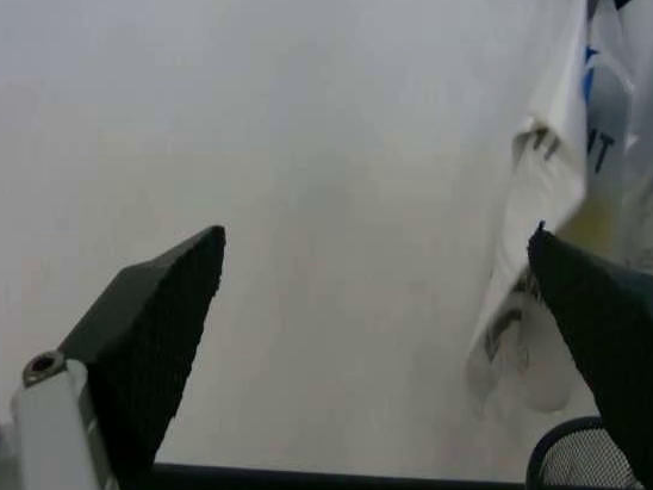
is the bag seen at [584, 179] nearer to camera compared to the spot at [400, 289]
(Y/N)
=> Y
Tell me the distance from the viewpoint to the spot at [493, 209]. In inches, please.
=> About 19 inches.
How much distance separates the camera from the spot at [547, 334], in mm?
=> About 473 millimeters from the camera.
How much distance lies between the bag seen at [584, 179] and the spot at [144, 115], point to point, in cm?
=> Around 48 centimeters.
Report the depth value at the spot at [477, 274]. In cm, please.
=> Approximately 50 centimeters.
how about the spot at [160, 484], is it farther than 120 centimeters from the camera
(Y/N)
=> N
